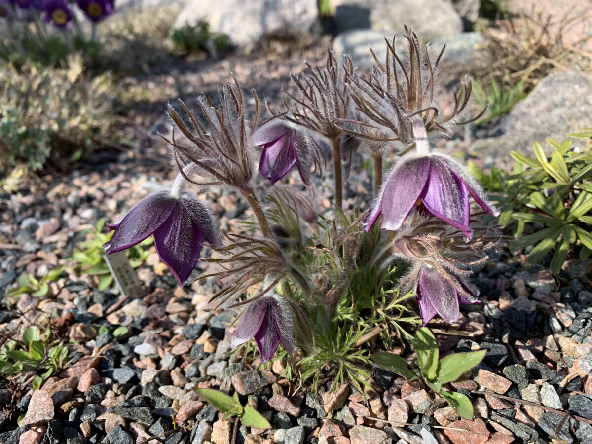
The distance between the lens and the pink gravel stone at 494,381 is 10 inches.
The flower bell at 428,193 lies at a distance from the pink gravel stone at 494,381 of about 4 inches.
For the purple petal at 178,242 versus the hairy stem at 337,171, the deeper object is the hairy stem.
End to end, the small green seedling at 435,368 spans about 2 inches.
